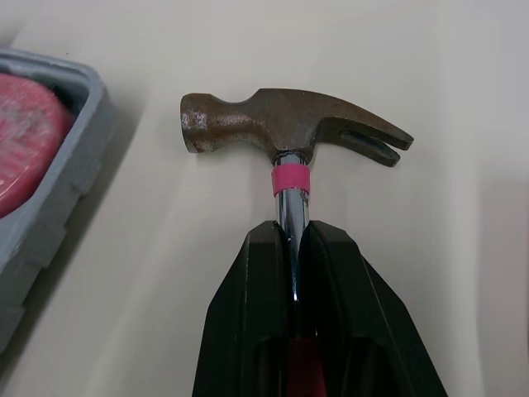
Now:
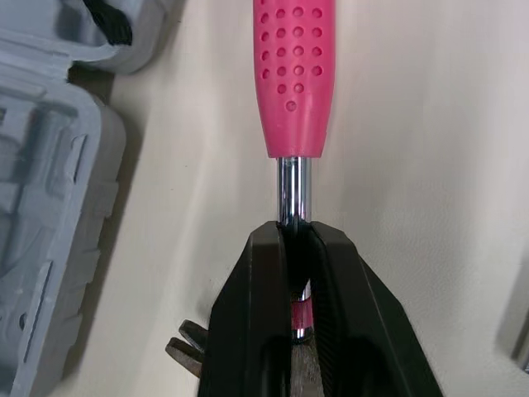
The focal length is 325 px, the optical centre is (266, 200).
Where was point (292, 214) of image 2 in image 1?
moved
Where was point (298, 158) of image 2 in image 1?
moved
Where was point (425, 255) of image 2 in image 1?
out of view
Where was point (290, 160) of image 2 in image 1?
moved
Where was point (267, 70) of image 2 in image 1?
moved
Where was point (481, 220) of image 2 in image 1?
out of view
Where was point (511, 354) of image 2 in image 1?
out of view
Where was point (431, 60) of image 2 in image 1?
out of view
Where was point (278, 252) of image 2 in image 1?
on the gripper
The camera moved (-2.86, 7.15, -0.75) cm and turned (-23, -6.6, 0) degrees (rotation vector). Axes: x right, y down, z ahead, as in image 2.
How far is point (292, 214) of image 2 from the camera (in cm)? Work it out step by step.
In image 1: it moved, so can't triangulate
Depth: about 9.7 cm
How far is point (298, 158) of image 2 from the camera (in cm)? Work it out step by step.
In image 1: it moved, so can't triangulate
Depth: about 9.6 cm
